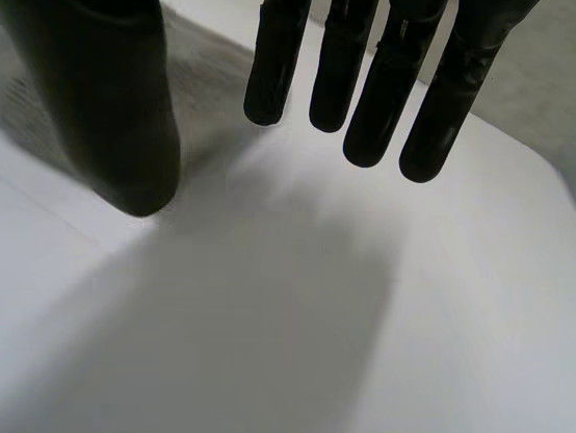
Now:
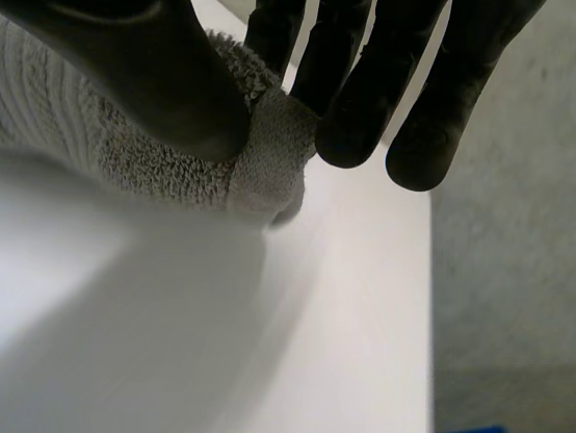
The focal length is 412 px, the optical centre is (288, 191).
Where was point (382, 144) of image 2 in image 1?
[490, 125]
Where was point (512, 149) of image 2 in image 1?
out of view
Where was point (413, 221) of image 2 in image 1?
[555, 197]
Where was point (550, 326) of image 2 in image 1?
out of view
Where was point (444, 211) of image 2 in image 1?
[568, 189]
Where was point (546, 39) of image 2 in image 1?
out of view
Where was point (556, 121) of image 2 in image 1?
out of view
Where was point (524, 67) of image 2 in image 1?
out of view
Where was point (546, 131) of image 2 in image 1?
out of view
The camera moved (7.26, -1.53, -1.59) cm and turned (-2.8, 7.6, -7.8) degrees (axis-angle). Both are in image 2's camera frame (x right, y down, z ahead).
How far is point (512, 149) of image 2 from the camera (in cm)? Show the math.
In image 1: out of view, so can't triangulate
Estimated depth ≈ 57.5 cm
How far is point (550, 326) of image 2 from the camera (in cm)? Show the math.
In image 1: out of view, so can't triangulate
Estimated depth ≈ 65.7 cm
